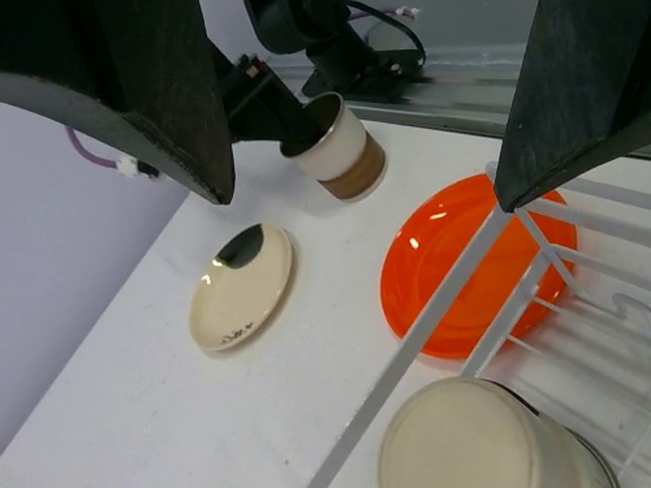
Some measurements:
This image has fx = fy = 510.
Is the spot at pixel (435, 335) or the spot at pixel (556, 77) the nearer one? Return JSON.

{"value": "spot at pixel (556, 77)"}

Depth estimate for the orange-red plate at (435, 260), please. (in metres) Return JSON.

{"value_m": 0.395}

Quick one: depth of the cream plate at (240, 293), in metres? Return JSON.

{"value_m": 0.556}

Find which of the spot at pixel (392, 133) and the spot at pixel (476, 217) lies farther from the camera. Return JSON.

{"value": "spot at pixel (392, 133)"}

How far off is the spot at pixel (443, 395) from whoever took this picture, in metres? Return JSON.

{"value_m": 0.190}

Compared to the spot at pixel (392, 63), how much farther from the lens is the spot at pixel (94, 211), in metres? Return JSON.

{"value_m": 0.204}

